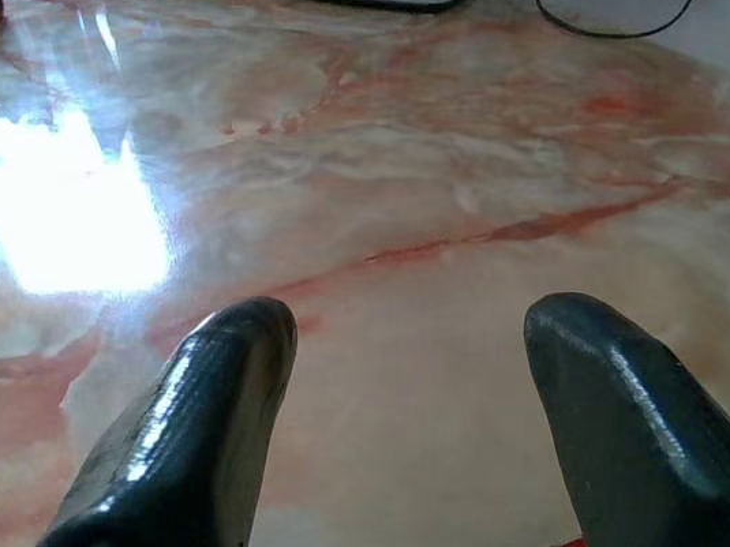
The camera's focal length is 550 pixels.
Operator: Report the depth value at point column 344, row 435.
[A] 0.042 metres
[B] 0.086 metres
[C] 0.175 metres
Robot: C
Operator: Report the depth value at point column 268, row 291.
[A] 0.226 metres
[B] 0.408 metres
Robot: A
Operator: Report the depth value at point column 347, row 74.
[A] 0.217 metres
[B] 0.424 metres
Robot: B
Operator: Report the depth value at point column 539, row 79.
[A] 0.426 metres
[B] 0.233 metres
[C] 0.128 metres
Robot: A
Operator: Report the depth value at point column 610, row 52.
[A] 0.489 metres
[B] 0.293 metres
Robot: A
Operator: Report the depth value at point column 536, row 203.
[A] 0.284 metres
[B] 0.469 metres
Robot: A
